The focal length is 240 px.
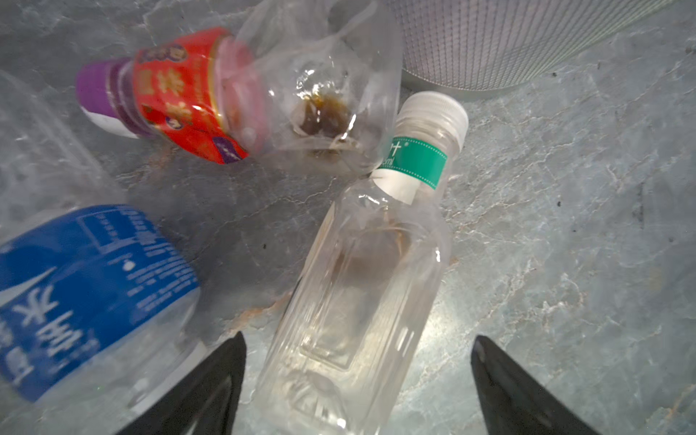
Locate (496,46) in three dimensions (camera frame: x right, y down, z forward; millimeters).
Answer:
(67, -73, 114)

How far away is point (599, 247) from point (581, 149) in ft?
0.238

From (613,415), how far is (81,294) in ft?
1.112

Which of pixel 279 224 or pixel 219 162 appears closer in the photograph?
pixel 219 162

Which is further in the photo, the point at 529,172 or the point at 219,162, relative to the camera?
the point at 529,172

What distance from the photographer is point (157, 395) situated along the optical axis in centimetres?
10.2

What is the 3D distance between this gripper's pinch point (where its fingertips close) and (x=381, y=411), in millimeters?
32

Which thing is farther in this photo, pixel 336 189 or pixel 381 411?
pixel 336 189

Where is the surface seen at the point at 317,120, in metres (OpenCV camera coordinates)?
(-0.013, -0.031, 0.088)

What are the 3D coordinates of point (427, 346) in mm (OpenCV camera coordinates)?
(51, 84, 168)

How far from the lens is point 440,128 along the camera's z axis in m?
0.127

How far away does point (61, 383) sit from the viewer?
0.084 metres

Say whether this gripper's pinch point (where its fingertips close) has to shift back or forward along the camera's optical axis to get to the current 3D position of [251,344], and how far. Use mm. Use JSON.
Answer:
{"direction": "forward", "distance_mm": 56}

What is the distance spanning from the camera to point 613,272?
0.191m

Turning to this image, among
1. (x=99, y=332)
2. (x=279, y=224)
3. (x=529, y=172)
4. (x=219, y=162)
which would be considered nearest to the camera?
(x=99, y=332)

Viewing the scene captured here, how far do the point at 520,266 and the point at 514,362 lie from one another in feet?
0.402

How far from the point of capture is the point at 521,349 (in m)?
0.179

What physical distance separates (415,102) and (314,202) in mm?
80

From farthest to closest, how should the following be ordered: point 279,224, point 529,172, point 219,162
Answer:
1. point 529,172
2. point 279,224
3. point 219,162

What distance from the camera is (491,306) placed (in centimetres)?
17.5

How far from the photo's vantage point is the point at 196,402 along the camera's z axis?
0.068 m

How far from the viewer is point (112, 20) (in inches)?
5.52

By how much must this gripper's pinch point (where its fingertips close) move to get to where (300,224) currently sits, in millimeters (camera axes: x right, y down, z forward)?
(-32, -45, 61)

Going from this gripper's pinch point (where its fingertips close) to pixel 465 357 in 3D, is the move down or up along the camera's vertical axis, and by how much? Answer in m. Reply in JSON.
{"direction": "down", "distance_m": 0.043}

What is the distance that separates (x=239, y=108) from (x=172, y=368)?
0.107 metres

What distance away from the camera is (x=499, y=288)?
176mm
